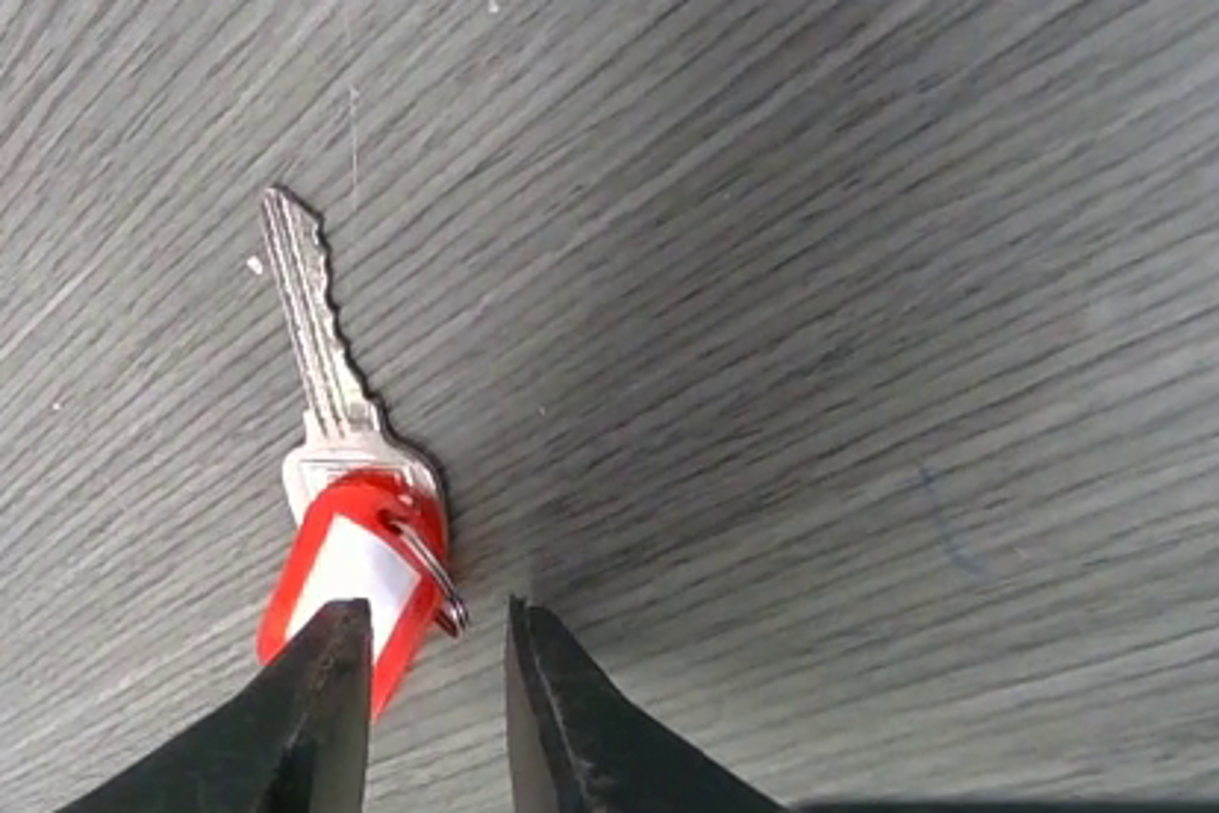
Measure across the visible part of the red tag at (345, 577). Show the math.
Real size ≈ 2.2 cm
Endpoints: (292, 550), (431, 621)
Size in pixels = √((431 - 292)² + (621 - 550)²) = 156 px
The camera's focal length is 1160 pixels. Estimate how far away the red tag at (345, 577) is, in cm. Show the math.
Depth = focal length × real size / size in pixels = 1160 × 2.2 / 156 = 16.4 cm
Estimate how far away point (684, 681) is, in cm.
14.4
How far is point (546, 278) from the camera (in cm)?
12.8
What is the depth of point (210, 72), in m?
0.135
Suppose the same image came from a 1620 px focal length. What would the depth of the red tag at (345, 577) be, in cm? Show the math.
Depth = focal length × real size / size in pixels = 1620 × 2.2 / 156 = 22.8 cm
